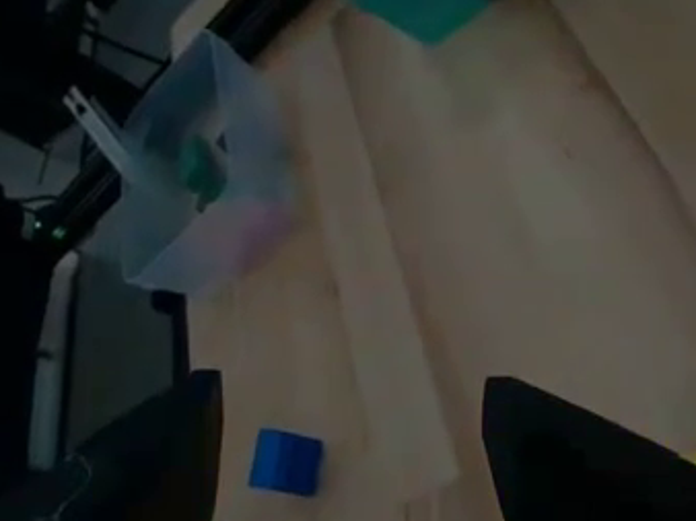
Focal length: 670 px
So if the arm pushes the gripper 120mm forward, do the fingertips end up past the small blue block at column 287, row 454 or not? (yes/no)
No
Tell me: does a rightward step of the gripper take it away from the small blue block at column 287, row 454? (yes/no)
Yes
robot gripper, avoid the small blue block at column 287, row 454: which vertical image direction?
Up
